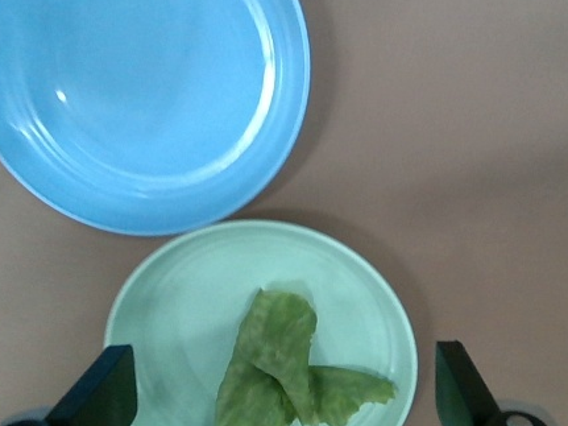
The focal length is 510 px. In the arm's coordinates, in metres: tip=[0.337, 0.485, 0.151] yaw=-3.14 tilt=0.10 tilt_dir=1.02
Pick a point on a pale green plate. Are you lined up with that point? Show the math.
Pale green plate: pixel (183, 301)
Going straight down, the gripper lands at: (313, 212)
Gap right in the picture ≈ -0.081 m
Gap up in the picture ≈ -0.055 m
Picture right, in the arm's axes = (cos(yaw), sin(yaw)) = (cos(-3.14), sin(-3.14)) = (-1.000, -0.002)
Picture up, in the arm's axes = (-sin(yaw), cos(yaw)) = (0.002, -1.000)
Move = gap right · picture right + gap up · picture up = -0.081 · (-1.000, -0.002) + (-0.055) · (0.002, -1.000) = (0.081, 0.055) m
Target = tip + move = (0.337, 0.485) + (0.081, 0.055) = (0.418, 0.540) m
Length of the move = √(0.081² + 0.055²) = 0.098 m
Lined up (within 0.02 m)? 0.098 ≥ 0.02, so no
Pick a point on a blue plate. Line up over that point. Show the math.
Blue plate: pixel (135, 40)
Going straight down, the gripper lands at: (313, 212)
Gap right in the picture ≈ -0.099 m
Gap up in the picture ≈ 0.103 m
Picture right, in the arm's axes = (cos(yaw), sin(yaw)) = (cos(-3.14), sin(-3.14)) = (-1.000, -0.002)
Picture up, in the arm's axes = (-sin(yaw), cos(yaw)) = (0.002, -1.000)
Move = gap right · picture right + gap up · picture up = -0.099 · (-1.000, -0.002) + 0.103 · (0.002, -1.000) = (0.099, -0.103) m
Target = tip + move = (0.337, 0.485) + (0.099, -0.103) = (0.436, 0.382) m
Length of the move = √(0.099² + (-0.103)²) = 0.143 m
Already lined up (within 0.02 m)? 0.143 ≥ 0.02, so no
